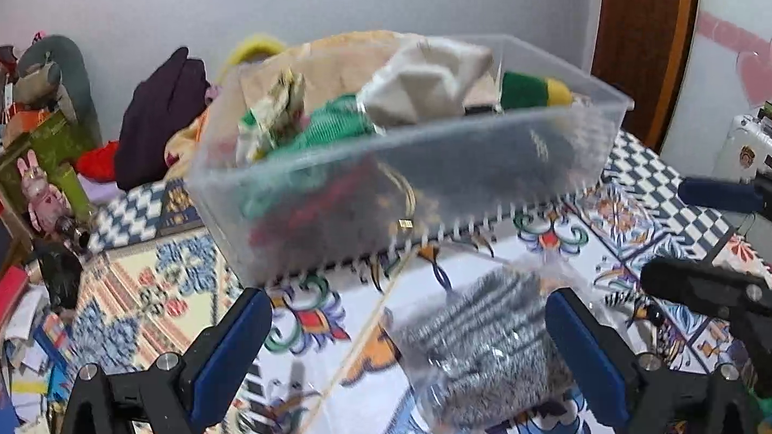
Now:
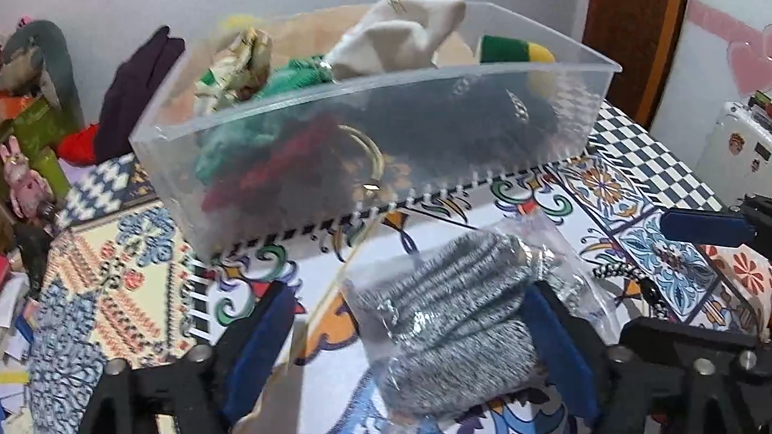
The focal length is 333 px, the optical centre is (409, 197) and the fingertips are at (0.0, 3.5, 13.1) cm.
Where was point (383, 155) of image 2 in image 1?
[414, 191]
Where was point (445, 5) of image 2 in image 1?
[474, 55]
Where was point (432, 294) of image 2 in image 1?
[467, 325]
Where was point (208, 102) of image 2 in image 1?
[251, 144]
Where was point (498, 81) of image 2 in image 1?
[522, 126]
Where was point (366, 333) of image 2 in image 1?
[408, 360]
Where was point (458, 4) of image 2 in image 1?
[486, 55]
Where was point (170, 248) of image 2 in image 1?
[212, 277]
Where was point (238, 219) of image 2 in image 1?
[282, 254]
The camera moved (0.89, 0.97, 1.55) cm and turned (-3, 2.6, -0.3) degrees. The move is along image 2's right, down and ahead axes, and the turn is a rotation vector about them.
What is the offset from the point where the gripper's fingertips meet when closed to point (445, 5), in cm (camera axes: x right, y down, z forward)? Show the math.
Same point in image 1: (474, 55)
Lens distortion: too large to triangulate
Estimated depth ≈ 13.3 cm
Right of the camera ≈ 1.7 cm
Down from the camera ≈ -8.7 cm
Offset = (right, down, depth) − fingertips = (1.7, -8.7, 13.3) − (0.0, 3.5, 13.1) = (1.7, -12.2, 0.2) cm
If I closed now, would that point be between the fingertips? no
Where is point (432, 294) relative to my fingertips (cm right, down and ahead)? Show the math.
Same point in image 1: (467, 325)
Lens distortion: too large to triangulate
Estimated depth ≈ 11.1 cm
Right of the camera ≈ 0.8 cm
Down from the camera ≈ 3.4 cm
Offset = (right, down, depth) − fingertips = (0.8, 3.4, 11.1) − (0.0, 3.5, 13.1) = (0.8, -0.1, -2.0) cm
If I closed now, would that point be between the fingertips? yes
